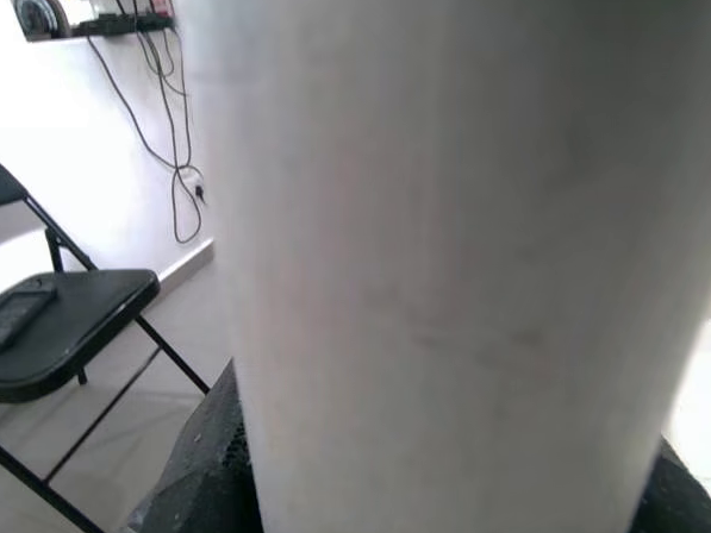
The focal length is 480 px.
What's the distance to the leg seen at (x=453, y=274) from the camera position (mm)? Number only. 49
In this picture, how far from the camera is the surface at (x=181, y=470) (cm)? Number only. 6.3
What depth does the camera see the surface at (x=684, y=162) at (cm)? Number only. 4.5
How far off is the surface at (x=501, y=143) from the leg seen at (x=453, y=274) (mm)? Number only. 14
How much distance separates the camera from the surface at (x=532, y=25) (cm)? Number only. 4.1
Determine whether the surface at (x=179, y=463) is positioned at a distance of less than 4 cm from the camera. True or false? False
